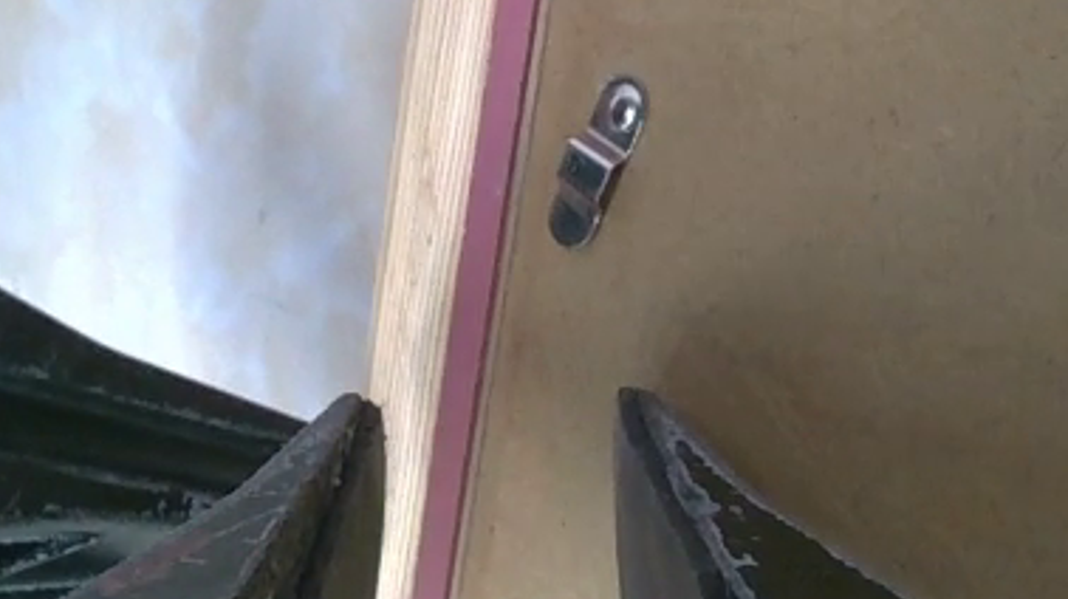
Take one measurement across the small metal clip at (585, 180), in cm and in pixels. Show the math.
Actual span ≈ 2.3 cm
Endpoints: (558, 240), (631, 81)
Span in the image = √((631 - 558)² + (240 - 81)²) = 175 px
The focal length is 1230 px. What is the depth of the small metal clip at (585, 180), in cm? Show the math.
Distance from the camera = focal length · actual span / span in the image = 1230 · 2.3 / 175 = 16.2 cm
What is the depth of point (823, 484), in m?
0.137
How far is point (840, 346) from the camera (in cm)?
13.4
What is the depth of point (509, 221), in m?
0.162
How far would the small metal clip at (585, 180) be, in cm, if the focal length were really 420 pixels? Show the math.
Distance from the camera = focal length · actual span / span in the image = 420 · 2.3 / 175 = 5.5 cm
